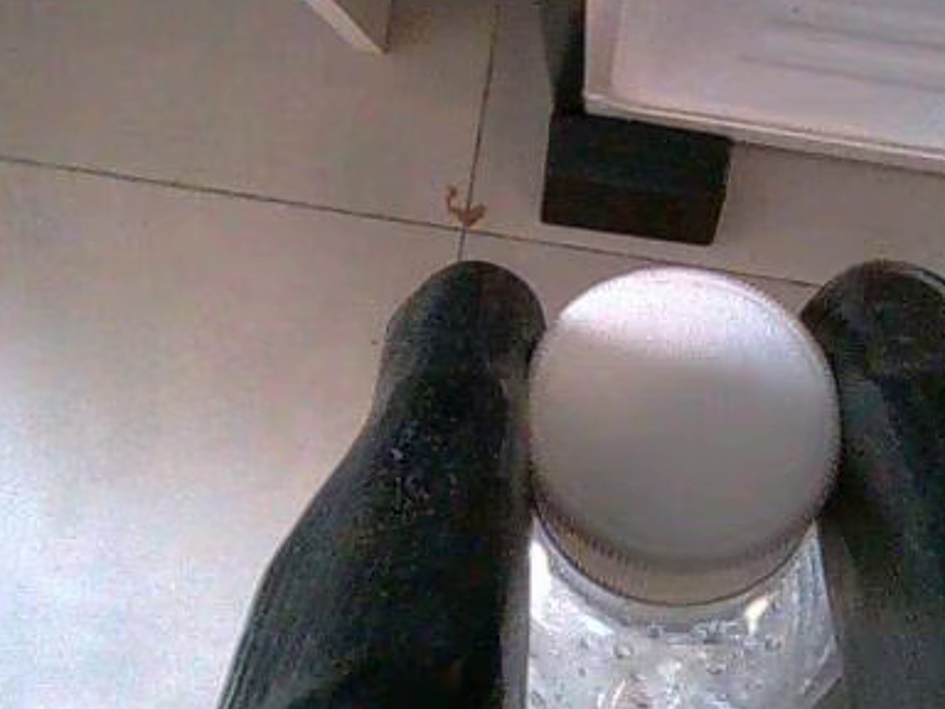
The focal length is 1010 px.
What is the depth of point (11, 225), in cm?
65.6
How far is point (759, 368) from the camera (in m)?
0.084
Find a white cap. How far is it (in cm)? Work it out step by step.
Pixel: (682, 409)
Opposite edges: (684, 269), (684, 601)
Size in the image = 601 - 269 = 332 px
Actual size ≈ 2.9 cm
Distance from the camera = focal length × actual size / size in the image = 1010 × 2.9 / 332 = 8.8 cm
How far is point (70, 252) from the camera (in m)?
0.656
